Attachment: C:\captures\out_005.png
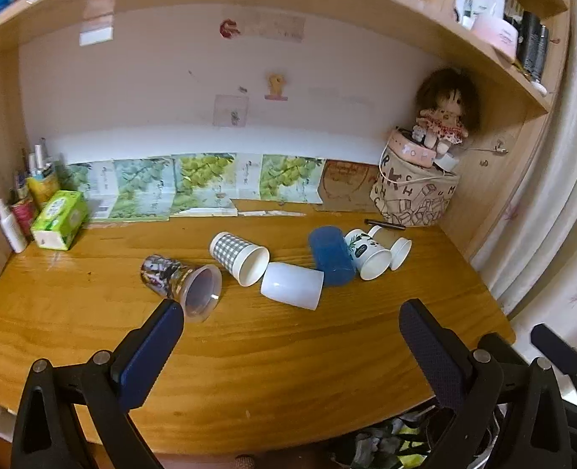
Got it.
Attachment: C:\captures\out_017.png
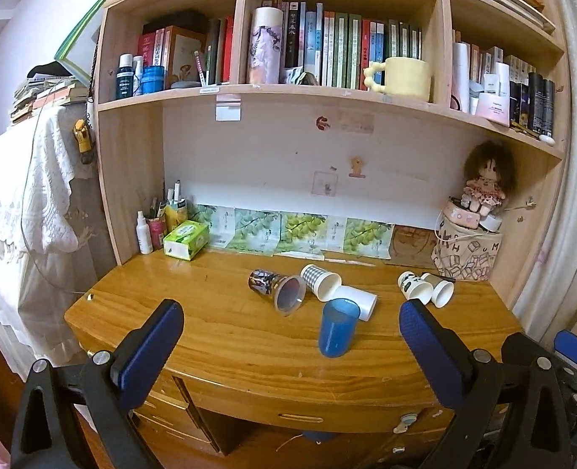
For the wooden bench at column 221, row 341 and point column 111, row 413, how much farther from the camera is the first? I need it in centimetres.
41.0 cm
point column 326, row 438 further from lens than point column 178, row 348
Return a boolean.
true
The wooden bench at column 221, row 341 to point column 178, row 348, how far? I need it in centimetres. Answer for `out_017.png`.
8.5 cm
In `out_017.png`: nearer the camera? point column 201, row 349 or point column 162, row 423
point column 201, row 349
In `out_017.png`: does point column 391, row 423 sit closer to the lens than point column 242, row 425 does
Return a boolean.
true
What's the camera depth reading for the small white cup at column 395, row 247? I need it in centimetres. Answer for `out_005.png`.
47.3 cm
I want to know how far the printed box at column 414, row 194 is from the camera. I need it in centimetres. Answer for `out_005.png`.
56.1 cm
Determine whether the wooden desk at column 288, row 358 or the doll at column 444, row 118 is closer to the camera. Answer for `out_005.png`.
the wooden desk
